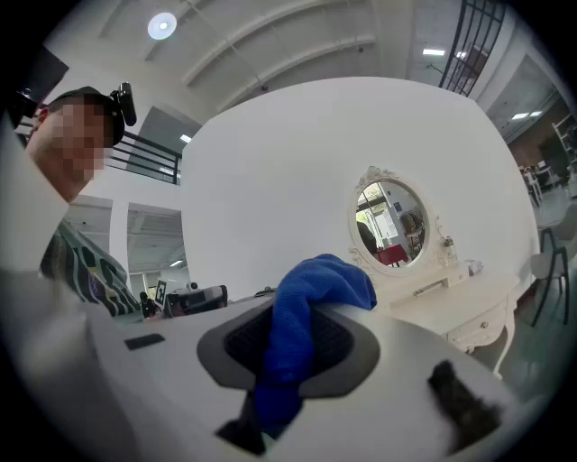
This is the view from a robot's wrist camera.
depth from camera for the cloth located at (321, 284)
3.6 inches.
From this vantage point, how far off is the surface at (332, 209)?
35.2 inches.
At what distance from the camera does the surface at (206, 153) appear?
62.0 inches.
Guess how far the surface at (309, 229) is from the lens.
37.3 inches.
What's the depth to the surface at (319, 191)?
36.8 inches.
